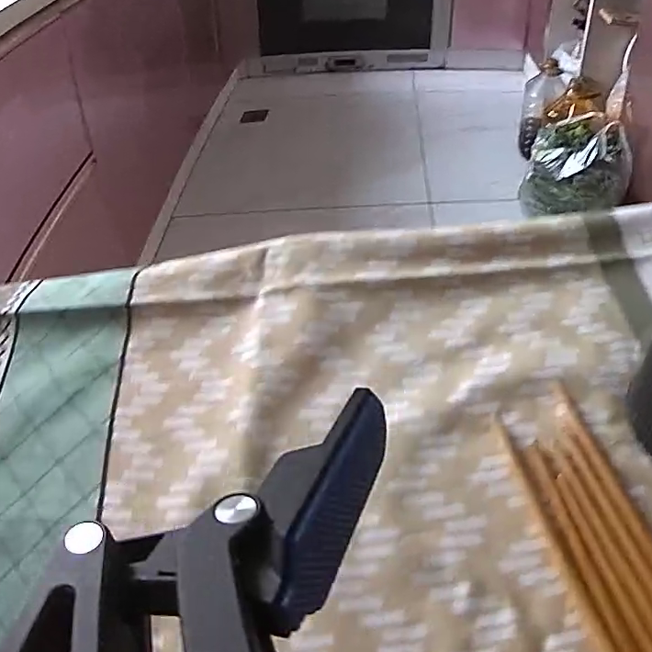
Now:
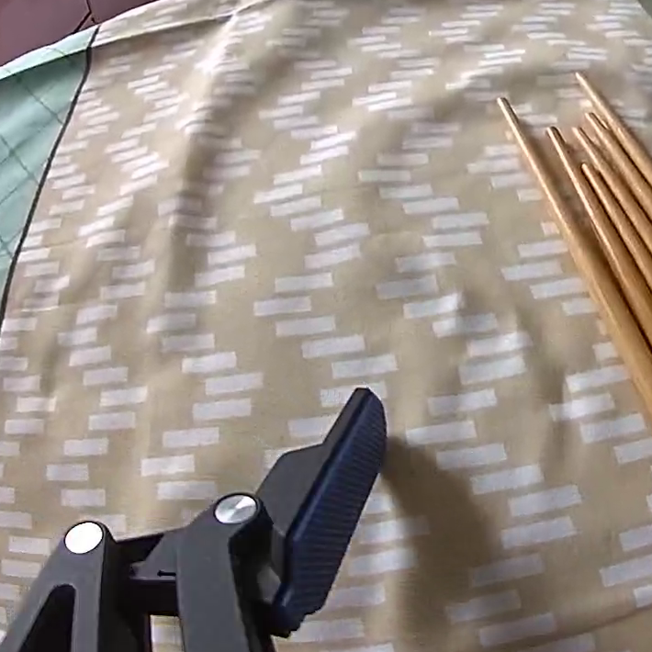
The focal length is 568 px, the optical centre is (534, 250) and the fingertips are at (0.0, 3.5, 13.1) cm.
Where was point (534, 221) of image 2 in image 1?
[521, 523]
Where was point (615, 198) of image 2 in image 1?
[580, 503]
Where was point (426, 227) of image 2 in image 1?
[442, 529]
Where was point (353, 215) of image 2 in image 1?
[386, 519]
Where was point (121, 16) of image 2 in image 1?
[154, 263]
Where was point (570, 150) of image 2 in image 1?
[548, 460]
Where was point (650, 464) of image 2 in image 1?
out of view
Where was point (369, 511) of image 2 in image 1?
out of view
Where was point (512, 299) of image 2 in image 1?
[507, 585]
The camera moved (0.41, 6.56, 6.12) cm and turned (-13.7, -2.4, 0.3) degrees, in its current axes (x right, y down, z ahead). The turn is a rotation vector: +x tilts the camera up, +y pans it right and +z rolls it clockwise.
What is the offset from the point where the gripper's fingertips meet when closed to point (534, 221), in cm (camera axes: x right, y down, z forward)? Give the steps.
Match in image 1: (521, 523)
Lens distortion: too large to triangulate
Estimated depth ≈ 16.7 cm
Right of the camera = (x - centre x) × depth / focal length = (534 - 534) × 16.7 / 568 = 0.0 cm
Down from the camera = (y - centre y) × depth / focal length = (221 - 250) × 16.7 / 568 = -0.9 cm
From the fingertips = (right, down, depth) - fingertips = (0.0, -0.9, 16.7) - (0.0, 3.5, 13.1) = (0.0, -4.4, 3.6) cm
Between the fingers? no
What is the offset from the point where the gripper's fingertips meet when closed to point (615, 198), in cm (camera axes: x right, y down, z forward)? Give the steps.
Match in image 1: (580, 503)
Lens distortion: too large to triangulate
Estimated depth ≈ 17.2 cm
Right of the camera = (x - centre x) × depth / focal length = (615 - 534) × 17.2 / 568 = 2.5 cm
Down from the camera = (y - centre y) × depth / focal length = (198 - 250) × 17.2 / 568 = -1.6 cm
From the fingertips = (right, down, depth) - fingertips = (2.5, -1.6, 17.2) - (0.0, 3.5, 13.1) = (2.5, -5.1, 4.1) cm
Between the fingers? no
